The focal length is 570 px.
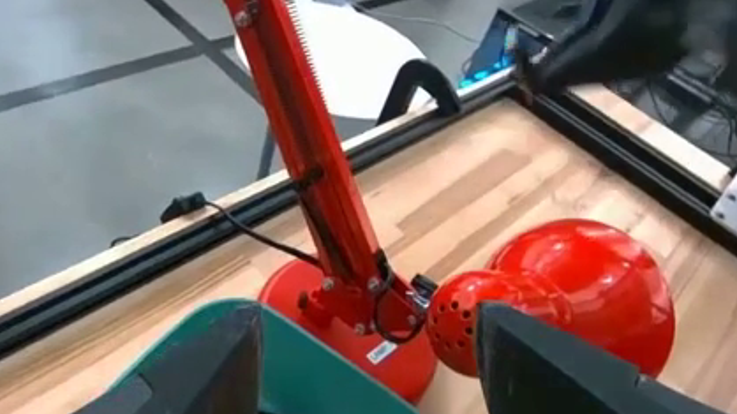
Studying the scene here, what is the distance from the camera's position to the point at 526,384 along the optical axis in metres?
0.086

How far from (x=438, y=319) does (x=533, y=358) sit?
0.207 meters

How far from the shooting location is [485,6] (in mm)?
3549

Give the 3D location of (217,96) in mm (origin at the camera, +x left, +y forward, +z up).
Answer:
(565, 2114, 414)

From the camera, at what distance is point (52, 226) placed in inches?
59.59

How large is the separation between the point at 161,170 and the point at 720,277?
154.3 cm

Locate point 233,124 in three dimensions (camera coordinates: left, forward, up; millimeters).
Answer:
(486, 2033, 297)

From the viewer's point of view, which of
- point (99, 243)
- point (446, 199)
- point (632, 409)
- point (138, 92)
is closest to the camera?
point (632, 409)

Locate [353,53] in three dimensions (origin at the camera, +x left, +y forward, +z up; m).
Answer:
(0.033, 1.173, 0.310)

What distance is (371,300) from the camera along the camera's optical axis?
362mm

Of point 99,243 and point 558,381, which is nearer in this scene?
point 558,381

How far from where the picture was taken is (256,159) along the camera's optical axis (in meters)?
1.932

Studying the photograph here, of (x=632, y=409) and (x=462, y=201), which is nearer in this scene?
(x=632, y=409)

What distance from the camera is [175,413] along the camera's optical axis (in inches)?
2.38

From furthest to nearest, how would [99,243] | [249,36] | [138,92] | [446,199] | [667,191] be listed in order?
[138,92] → [99,243] → [667,191] → [446,199] → [249,36]

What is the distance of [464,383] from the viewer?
462mm

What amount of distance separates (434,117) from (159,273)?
39.2 cm

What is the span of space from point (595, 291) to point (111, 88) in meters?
2.002

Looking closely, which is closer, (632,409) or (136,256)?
(632,409)

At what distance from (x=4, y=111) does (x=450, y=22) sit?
233.0cm

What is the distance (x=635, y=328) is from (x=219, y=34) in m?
2.373

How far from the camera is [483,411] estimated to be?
44.8cm

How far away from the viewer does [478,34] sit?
325.0 centimetres
